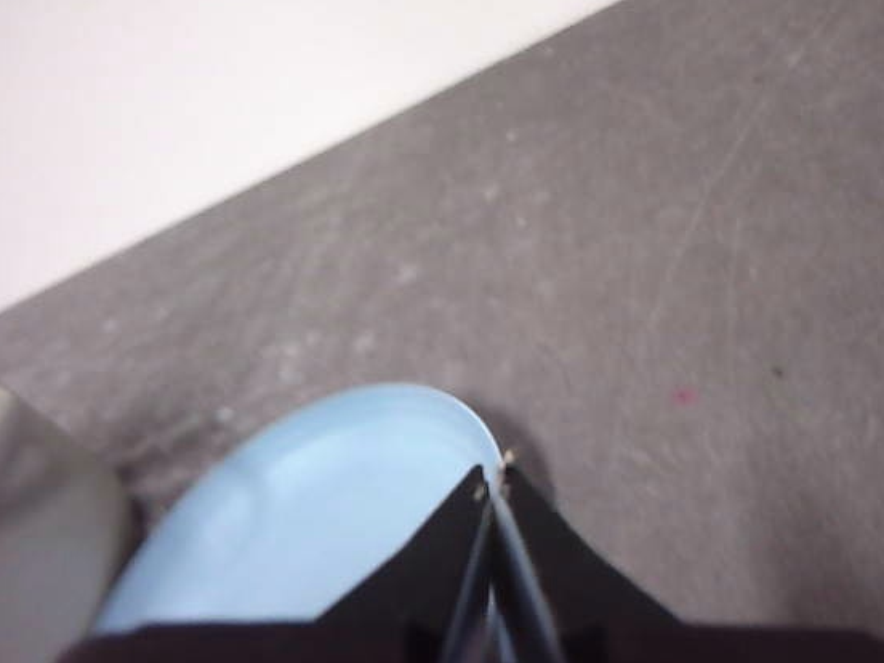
Q: How far ahead along the tool axis is the blue plate at (313,514) from the TCP? Answer in a sentence.
A: Only counting the approach direction, the blue plate at (313,514) is forward of the fingertip plane by 175 mm.
Q: The blue plate at (313,514): left or right of the hand? Answer in a sentence.
A: Measured against the claw, the blue plate at (313,514) lies left.
Q: Is moving up or moving down in the wrist cam view what aims the gripper at the blue plate at (313,514)? Answer in a sentence.
A: Aiming the end effector at the blue plate at (313,514) requires, in the camera image, a move down.
